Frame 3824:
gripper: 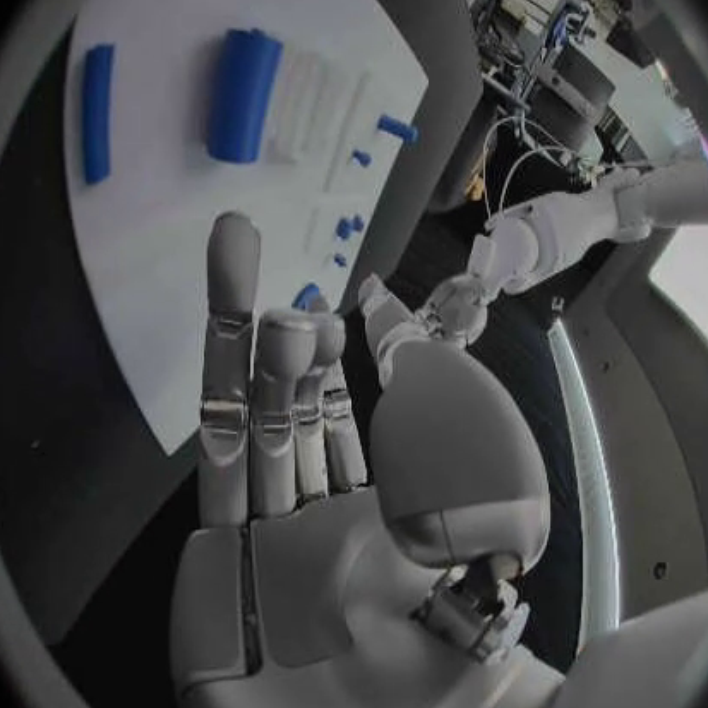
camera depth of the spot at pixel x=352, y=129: 200mm.
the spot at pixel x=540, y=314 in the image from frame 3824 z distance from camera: 2363mm.
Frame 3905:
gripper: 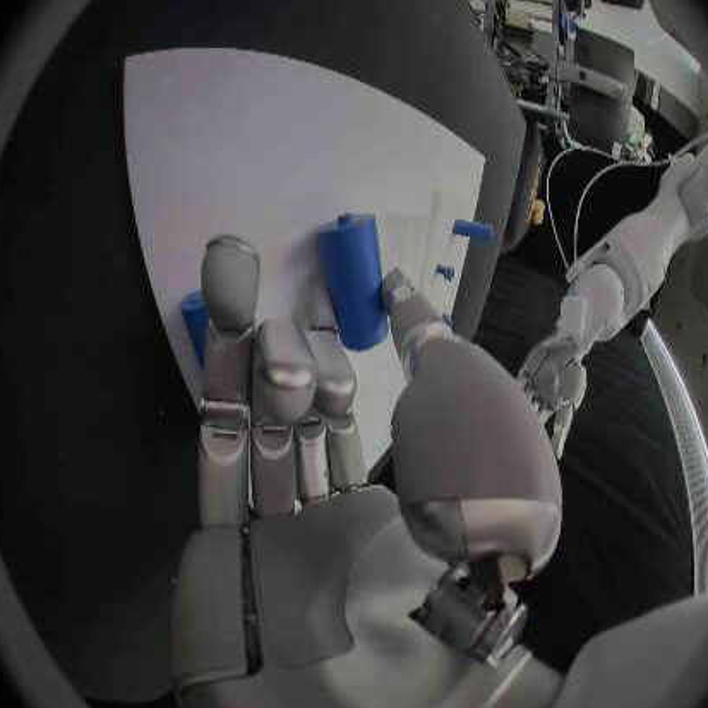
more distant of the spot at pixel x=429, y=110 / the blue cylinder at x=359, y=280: The spot at pixel x=429, y=110.
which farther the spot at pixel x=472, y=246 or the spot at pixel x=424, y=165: The spot at pixel x=472, y=246.
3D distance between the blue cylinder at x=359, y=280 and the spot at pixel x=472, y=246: 338mm.
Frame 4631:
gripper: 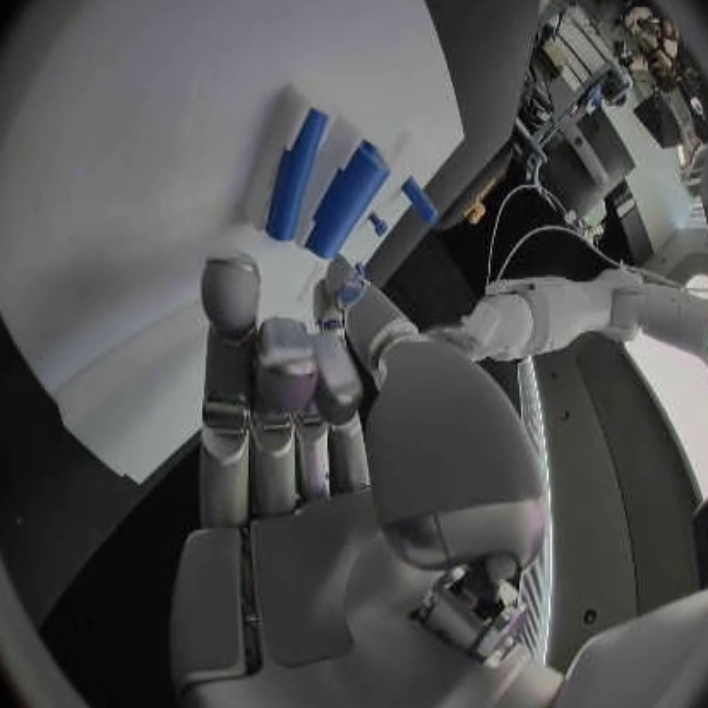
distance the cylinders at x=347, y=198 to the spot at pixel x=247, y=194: 55mm.
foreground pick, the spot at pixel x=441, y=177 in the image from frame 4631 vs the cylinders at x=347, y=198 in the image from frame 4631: The cylinders at x=347, y=198 in the image from frame 4631.
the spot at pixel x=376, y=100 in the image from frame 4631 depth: 104mm.
